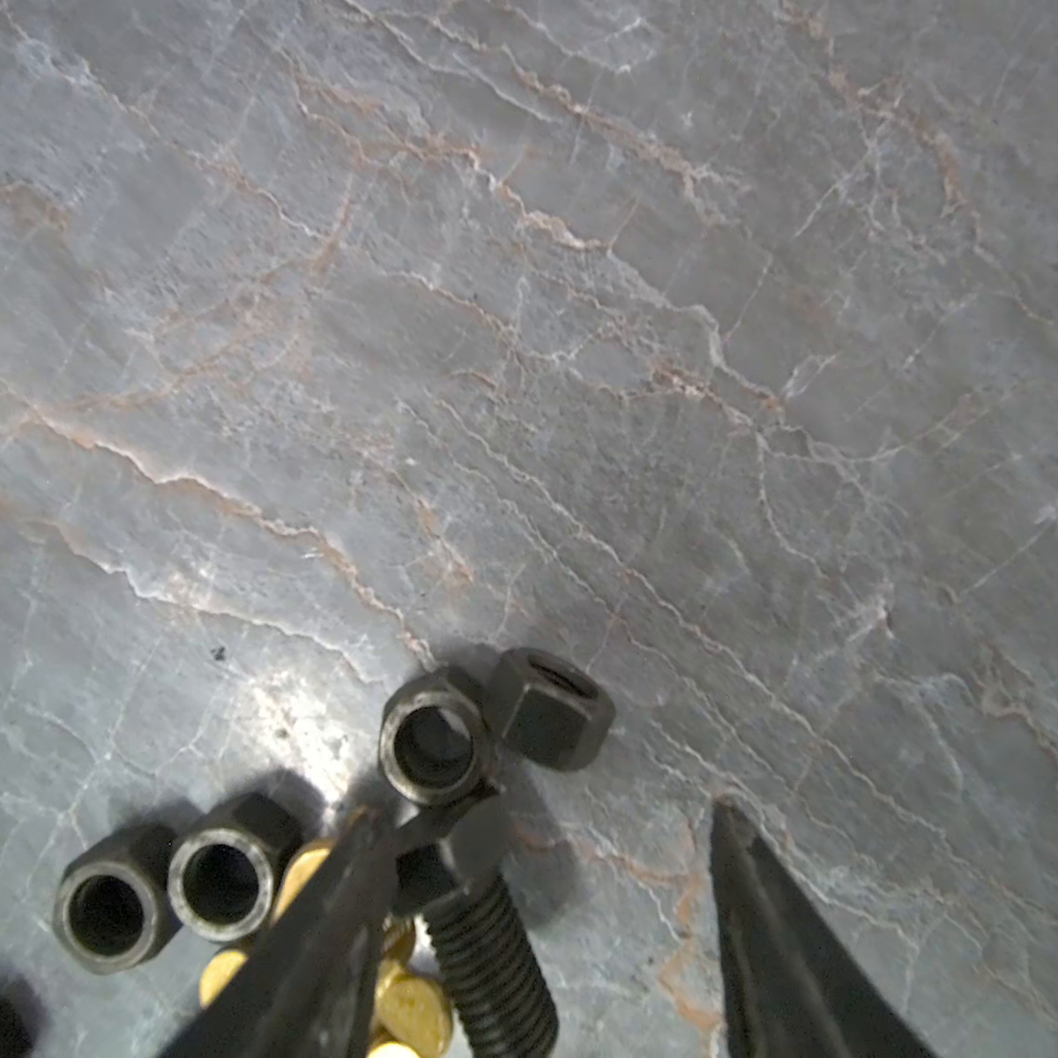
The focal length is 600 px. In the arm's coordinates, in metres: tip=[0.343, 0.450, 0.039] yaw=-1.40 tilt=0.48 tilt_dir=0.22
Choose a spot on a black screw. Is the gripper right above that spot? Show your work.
Black screw: pixel (495, 953)
Where the gripper would land: (563, 790)
Offset right in the picture ≈ -0.013 m
Offset up in the picture ≈ -0.021 m
Picture right, in the arm's axes = (cos(yaw), sin(yaw)) = (cos(-1.40), sin(-1.40)) = (0.170, -0.985)
Picture up, in the arm's axes = (-sin(yaw), cos(yaw)) = (0.985, 0.170)
Move = offset right × picture right + offset up × picture up = -0.013 × (0.170, -0.985) + (-0.021) × (0.985, 0.170) = (-0.023, 0.009) m
Target = tip + move = (0.343, 0.450) + (-0.023, 0.009) = (0.320, 0.459) m
Length of the move = √((-0.023)² + 0.009²) = 0.025 m
Lined up (within 0.02 m)? 0.025 ≥ 0.02, so no
